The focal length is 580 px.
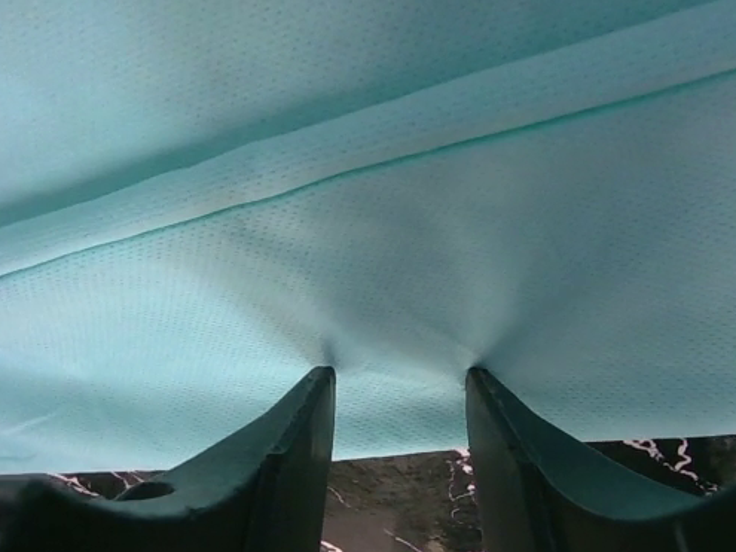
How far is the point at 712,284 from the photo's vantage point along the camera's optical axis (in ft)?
0.356

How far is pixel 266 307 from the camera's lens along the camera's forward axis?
0.485 feet

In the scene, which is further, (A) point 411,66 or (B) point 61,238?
(B) point 61,238

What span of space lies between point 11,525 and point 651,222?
0.103 m

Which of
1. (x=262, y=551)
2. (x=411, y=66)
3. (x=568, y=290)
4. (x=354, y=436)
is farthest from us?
(x=354, y=436)

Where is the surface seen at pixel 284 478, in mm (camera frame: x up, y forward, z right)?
(-31, 89, -13)

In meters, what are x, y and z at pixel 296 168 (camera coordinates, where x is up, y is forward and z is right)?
(0.021, 0.116, -0.014)

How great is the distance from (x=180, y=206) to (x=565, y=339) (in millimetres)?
91

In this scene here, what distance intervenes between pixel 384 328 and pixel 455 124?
0.192 ft

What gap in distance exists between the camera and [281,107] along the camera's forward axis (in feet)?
0.361

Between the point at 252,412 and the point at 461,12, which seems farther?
the point at 252,412

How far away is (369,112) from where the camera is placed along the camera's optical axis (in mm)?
106

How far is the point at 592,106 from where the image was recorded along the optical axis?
0.094 meters

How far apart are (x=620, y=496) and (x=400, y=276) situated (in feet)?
0.238

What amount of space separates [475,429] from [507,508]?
0.137 ft

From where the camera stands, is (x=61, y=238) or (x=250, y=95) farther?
(x=61, y=238)

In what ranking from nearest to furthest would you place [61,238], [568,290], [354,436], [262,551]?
1. [262,551]
2. [568,290]
3. [61,238]
4. [354,436]

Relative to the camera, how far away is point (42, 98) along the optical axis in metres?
0.119

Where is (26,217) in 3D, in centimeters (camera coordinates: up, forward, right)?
(1.4, 14.7, -8.3)

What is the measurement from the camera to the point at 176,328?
0.529ft

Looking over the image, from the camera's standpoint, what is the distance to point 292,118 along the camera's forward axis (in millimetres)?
111

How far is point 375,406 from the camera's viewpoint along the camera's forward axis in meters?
0.168

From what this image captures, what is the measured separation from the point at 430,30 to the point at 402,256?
48mm
